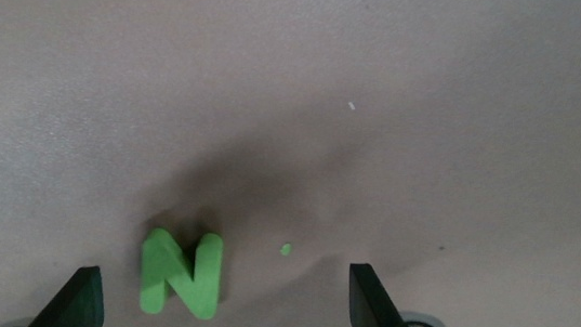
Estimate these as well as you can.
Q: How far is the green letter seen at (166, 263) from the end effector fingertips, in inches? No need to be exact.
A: 1 inch
